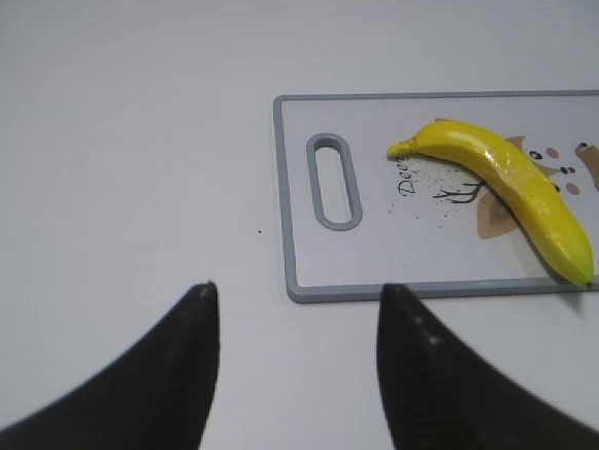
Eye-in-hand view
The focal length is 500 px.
Question: Sideways distance, fingertips to the banana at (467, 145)?
a. right 15 centimeters
b. left 15 centimeters
Answer: a

Question: What is the forward (approach-axis) distance from the jaw tips to the cutting board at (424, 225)?
a. 16 centimeters
b. 29 centimeters
c. 9 centimeters
d. 52 centimeters
Answer: b

Question: what depth is the banana at
a. 45 centimeters
b. 25 centimeters
Answer: a

Question: How far is the cutting board laterally from where the fingertips are?
a. right 11 centimeters
b. left 11 centimeters
Answer: a

